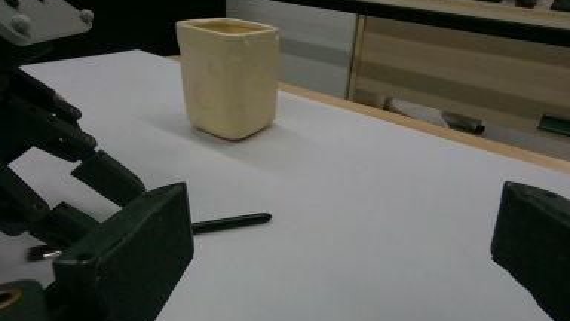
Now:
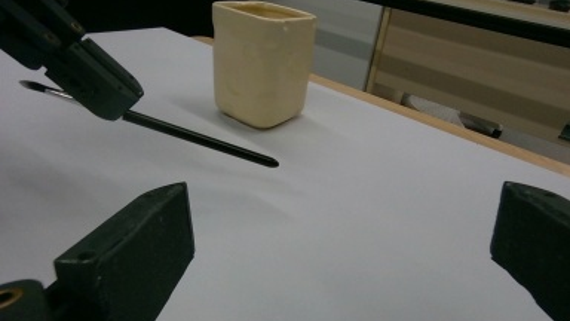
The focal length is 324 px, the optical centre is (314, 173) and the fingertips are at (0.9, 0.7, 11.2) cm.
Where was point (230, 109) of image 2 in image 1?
[202, 123]
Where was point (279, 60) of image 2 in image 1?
[244, 73]
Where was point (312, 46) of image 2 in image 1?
[280, 58]
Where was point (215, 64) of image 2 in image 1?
[184, 81]
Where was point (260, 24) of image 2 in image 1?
[222, 40]
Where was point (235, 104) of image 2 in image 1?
[206, 119]
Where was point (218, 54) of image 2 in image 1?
[186, 71]
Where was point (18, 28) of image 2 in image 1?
out of view
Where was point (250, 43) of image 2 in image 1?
[214, 59]
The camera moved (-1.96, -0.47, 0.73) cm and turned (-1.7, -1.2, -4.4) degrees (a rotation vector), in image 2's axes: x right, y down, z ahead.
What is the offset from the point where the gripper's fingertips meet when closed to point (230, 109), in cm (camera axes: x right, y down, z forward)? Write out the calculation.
Match in image 1: (202, 123)
Lens distortion: small
Corrected for the turn = (202, 123) rotated by (1.7, 1.2, 4.4) degrees = (213, 105)
Parallax in x = 213 - 230 = -17 px
Pixels from centre = 213 - 314 = -101 px
Depth = (focal length * move right - pixels from centre * move ahead) / parallax = (324 * (-1.96) - (-101) * 0.73) / (-17) = (-635.04 - (-73.73)) / (-17) = -561.31 / (-17) = 33.0 cm
Right of the camera = (x - centre x) * depth / focal length = (230 - 314) * 33.0 / 324 = -8.6 cm
Down from the camera = (y - centre y) * depth / focal length = (109 - 173) * 33.0 / 324 = -6.5 cm
From the fingertips = (right, down, depth) - fingertips = (-8.6, -6.5, 33.0) - (0.9, 0.7, 11.2) = (-9.5, -7.2, 21.8) cm
Is that point where the fingertips would close? no
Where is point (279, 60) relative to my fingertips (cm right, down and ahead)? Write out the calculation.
Match in image 1: (244, 73)
Lens distortion: small
Corrected for the turn = (244, 73) rotated by (1.7, 1.2, 4.4) degrees = (259, 58)
Parallax in x = 259 - 279 = -20 px
Pixels from centre = 259 - 314 = -55 px
Depth = (focal length * move right - pixels from centre * move ahead) / parallax = (324 * (-1.96) - (-55) * 0.73) / (-20) = (-635.04 - (-40.15)) / (-20) = -594.89 / (-20) = 29.7 cm
Right of the camera = (x - centre x) * depth / focal length = (279 - 314) * 29.7 / 324 = -3.2 cm
Down from the camera = (y - centre y) * depth / focal length = (60 - 173) * 29.7 / 324 = -10.4 cm
From the fingertips = (right, down, depth) - fingertips = (-3.2, -10.4, 29.7) - (0.9, 0.7, 11.2) = (-4.1, -11.1, 18.5) cm
Is that point where the fingertips would close? no
